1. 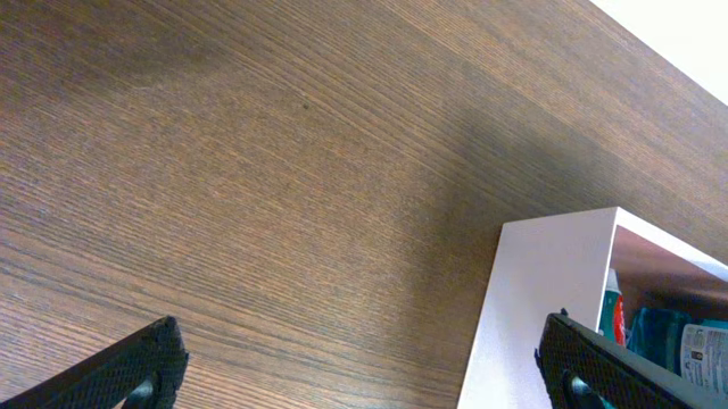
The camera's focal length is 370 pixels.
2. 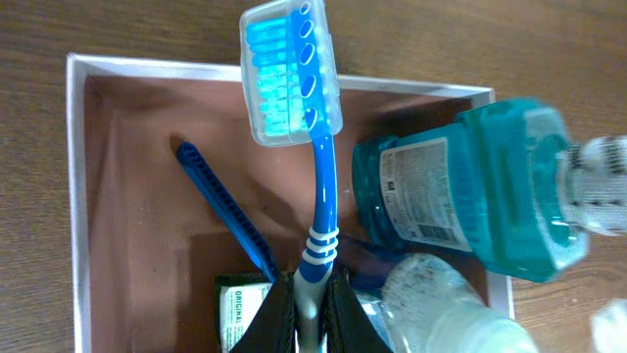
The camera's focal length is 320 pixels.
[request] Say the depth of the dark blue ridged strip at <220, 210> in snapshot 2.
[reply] Its depth is about 191 millimeters.
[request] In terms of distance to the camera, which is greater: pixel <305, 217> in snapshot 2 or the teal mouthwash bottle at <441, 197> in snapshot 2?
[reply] Looks like pixel <305, 217> in snapshot 2.
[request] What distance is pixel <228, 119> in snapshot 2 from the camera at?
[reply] Roughly 200 millimeters.
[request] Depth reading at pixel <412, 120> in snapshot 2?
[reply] Roughly 212 millimeters from the viewpoint.
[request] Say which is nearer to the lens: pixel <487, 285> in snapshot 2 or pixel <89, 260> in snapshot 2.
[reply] Closer: pixel <89, 260> in snapshot 2
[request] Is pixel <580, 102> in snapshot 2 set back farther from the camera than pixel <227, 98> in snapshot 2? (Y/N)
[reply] Y
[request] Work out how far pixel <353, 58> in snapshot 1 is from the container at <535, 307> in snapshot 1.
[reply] 211 millimeters or so.
